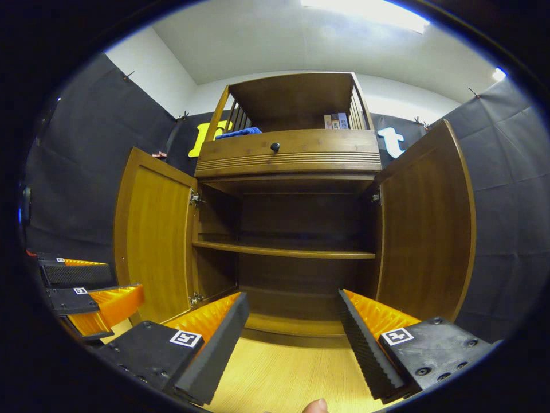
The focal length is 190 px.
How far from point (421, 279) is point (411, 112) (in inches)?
65.15

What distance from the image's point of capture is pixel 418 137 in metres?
0.959

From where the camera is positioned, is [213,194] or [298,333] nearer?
[298,333]

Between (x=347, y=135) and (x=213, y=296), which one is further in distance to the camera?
(x=213, y=296)

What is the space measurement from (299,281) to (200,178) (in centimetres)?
66.5

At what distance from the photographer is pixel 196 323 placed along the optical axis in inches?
3.40

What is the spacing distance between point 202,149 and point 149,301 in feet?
1.766

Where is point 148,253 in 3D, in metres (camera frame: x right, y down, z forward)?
(-0.293, 0.119, 0.336)

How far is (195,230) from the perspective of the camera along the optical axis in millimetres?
551

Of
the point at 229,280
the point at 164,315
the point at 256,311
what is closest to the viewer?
the point at 164,315

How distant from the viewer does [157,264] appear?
0.363 meters

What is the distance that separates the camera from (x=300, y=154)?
47.9 cm

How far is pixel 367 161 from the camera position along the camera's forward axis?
16.77 inches

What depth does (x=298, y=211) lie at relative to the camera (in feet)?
2.775

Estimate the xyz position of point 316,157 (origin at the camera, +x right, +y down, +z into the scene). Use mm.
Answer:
(109, -150, 466)

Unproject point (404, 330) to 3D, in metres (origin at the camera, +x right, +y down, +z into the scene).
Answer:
(0.063, 0.071, 0.053)

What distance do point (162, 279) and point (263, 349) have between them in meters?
0.377

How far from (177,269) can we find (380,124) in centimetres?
148.5

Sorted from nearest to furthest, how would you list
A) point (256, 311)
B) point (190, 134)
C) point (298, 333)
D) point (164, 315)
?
point (164, 315) < point (298, 333) < point (256, 311) < point (190, 134)

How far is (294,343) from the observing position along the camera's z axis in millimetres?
438

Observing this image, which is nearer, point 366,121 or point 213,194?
point 366,121

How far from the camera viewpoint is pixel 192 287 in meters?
0.498

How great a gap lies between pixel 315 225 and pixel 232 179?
461mm
